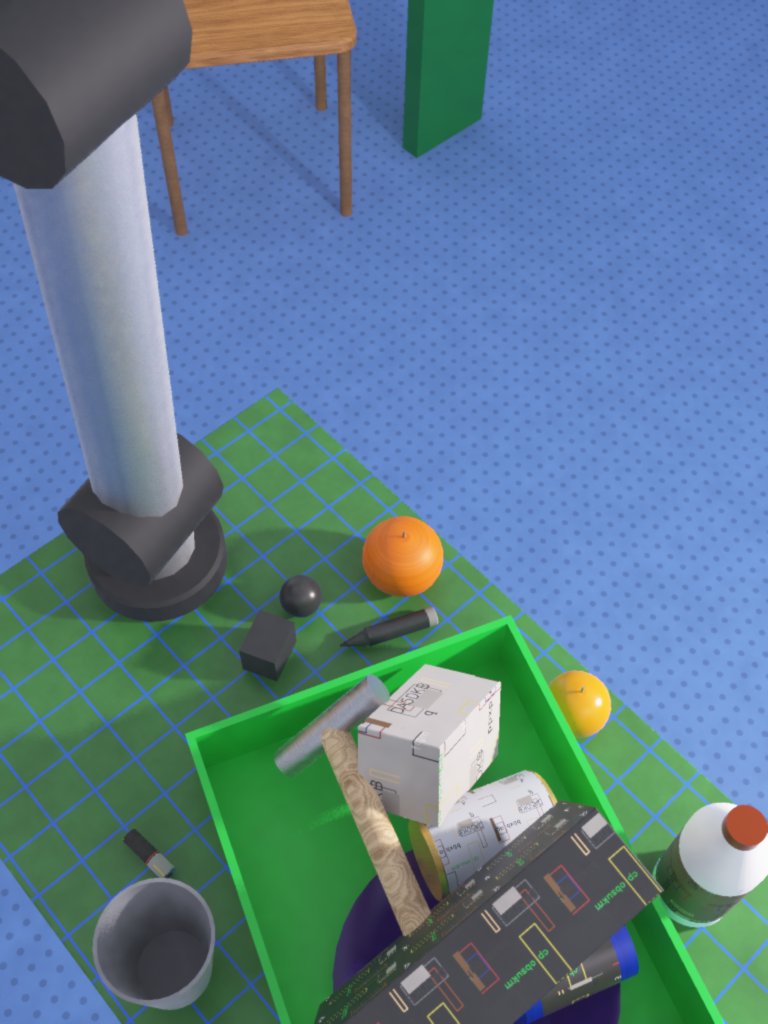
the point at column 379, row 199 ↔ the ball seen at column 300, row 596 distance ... 1805 millimetres
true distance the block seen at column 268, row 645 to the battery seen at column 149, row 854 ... 205 millimetres
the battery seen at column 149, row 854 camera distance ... 956 millimetres
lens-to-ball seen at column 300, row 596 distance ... 1064 millimetres
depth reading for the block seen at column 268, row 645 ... 1035 millimetres
